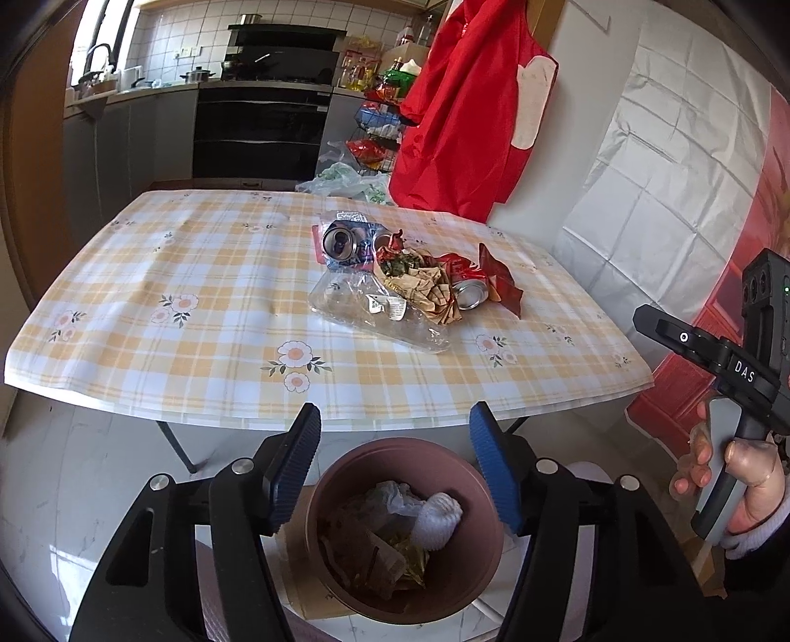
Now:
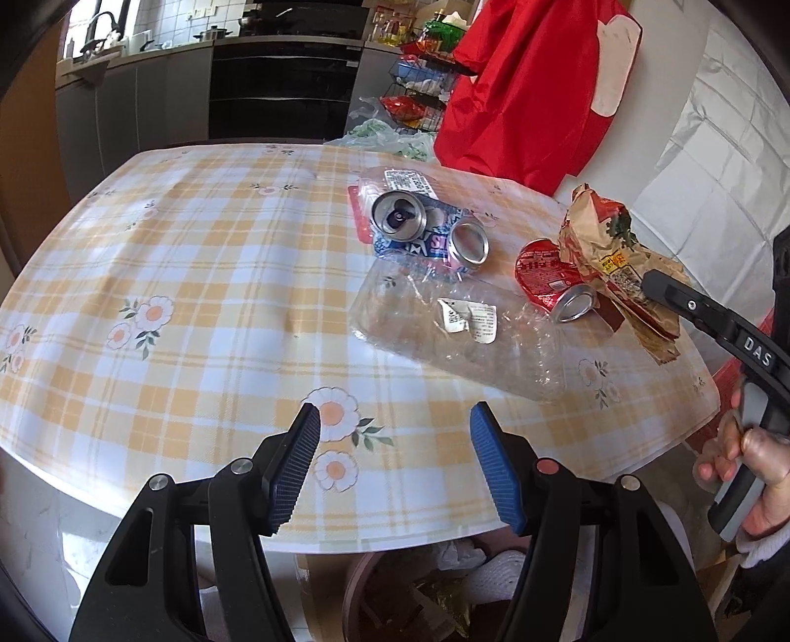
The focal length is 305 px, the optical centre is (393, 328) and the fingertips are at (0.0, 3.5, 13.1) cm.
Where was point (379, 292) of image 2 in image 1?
[328, 292]
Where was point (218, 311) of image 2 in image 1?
[228, 302]
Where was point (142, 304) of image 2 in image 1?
[175, 298]
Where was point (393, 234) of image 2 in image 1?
[337, 257]
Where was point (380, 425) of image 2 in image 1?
[324, 361]
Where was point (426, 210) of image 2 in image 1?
[354, 235]
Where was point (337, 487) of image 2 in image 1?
[297, 390]
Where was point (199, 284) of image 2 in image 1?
[214, 287]
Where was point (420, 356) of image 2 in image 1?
[352, 326]
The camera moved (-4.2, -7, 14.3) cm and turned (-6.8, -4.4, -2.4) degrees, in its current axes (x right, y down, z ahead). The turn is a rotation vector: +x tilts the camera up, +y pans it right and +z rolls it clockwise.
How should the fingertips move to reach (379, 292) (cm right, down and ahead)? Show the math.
In image 1: (328, 292)
Lens distortion: small
With the camera's turn undone = (328, 292) rotated by (6.8, 4.4, 2.4) degrees = (353, 253)
Parallax in y = 253 - 292 = -39 px
Pixels from centre = 253 - 328 = -75 px
Depth = (focal length × move down - pixels from centre × move ahead) / parallax = (305 × (-7) - (-75) × 14.3) / (-39) = (-2135 - (-1072.5)) / (-39) = -1062.5 / (-39) = 27.2 cm
Right of the camera = (x - centre x) × depth / focal length = (379 - 393) × 27.2 / 305 = -1.2 cm
Down from the camera = (y - centre y) × depth / focal length = (292 - 328) × 27.2 / 305 = -3.2 cm
From the fingertips = (right, down, depth) - fingertips = (-1.2, -3.2, 27.2) - (0.0, 3.5, 13.1) = (-1.2, -6.7, 14.1) cm
If I closed now, would that point be between the fingertips? no
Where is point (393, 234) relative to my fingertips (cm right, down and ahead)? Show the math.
In image 1: (337, 257)
Lens distortion: too large to triangulate
Depth ≈ 27.5 cm
Right of the camera ≈ 0.1 cm
Down from the camera ≈ -8.7 cm
From the fingertips = (right, down, depth) - fingertips = (0.1, -8.7, 27.5) - (0.0, 3.5, 13.1) = (0.1, -12.2, 14.4) cm
If I closed now, would that point be between the fingertips? no
